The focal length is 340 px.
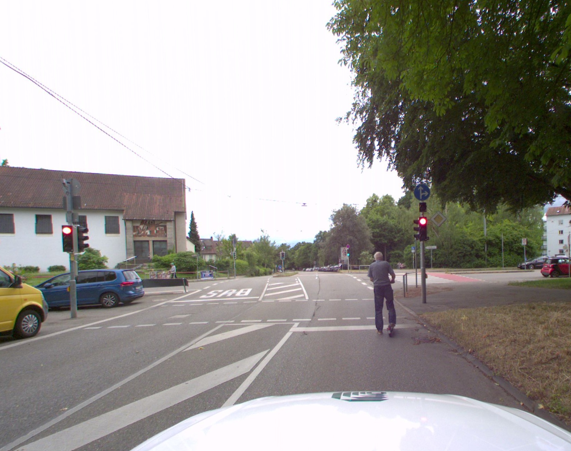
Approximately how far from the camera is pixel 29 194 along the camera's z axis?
4736 cm

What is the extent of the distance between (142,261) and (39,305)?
3687 cm

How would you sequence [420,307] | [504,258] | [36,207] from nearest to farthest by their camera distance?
[420,307] → [504,258] → [36,207]

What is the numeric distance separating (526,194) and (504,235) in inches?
1020

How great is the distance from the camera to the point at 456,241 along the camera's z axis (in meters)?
39.0

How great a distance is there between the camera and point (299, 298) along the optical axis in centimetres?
1458

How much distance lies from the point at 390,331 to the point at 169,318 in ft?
23.6

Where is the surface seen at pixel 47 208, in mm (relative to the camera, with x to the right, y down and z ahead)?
(-26420, -1548, 45592)

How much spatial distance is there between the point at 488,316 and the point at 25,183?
55755 mm

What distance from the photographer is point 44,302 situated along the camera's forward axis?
9773 mm

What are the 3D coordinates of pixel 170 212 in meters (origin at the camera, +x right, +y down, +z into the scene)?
(-14.24, -1.42, 48.37)

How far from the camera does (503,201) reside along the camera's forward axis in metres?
16.7

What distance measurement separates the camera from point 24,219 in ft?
150

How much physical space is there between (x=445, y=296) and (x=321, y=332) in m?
7.90

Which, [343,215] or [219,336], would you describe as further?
[343,215]

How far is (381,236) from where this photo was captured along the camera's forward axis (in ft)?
195

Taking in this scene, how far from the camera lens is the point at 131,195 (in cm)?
5048

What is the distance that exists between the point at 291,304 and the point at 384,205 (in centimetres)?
5997

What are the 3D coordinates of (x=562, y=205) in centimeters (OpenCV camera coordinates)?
(1108, -92, 1165)

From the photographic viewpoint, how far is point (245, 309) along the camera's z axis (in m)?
11.9

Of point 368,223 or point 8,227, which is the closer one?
point 8,227

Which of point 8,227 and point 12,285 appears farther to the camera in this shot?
point 8,227

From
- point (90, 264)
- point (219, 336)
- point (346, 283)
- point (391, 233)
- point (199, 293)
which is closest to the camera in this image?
point (219, 336)
